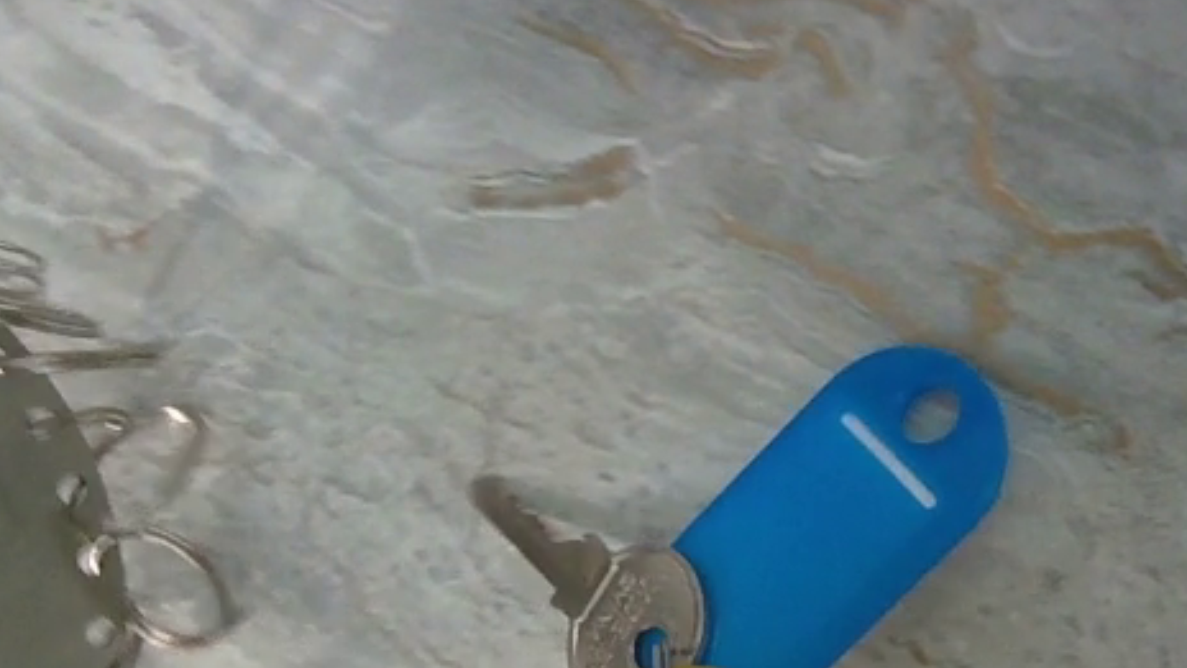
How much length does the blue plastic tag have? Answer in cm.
roughly 3.9cm
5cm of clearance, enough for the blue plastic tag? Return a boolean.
true
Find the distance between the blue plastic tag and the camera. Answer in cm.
roughly 10.0cm
